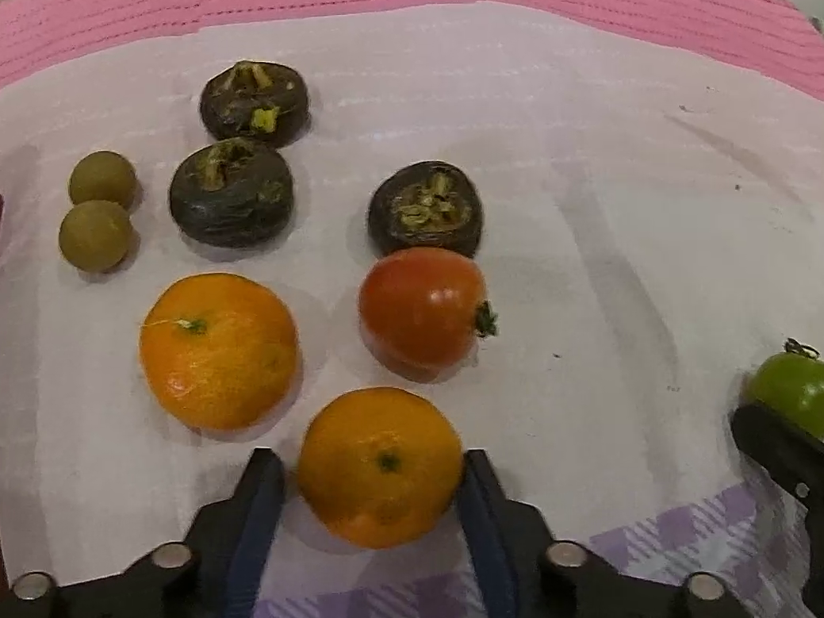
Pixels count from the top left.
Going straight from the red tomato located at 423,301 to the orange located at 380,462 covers 40 mm.
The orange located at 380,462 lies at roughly 102 mm from the camera.
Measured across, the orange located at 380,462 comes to 37 mm.
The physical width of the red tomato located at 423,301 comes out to 32 mm.
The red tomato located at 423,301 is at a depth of 117 mm.
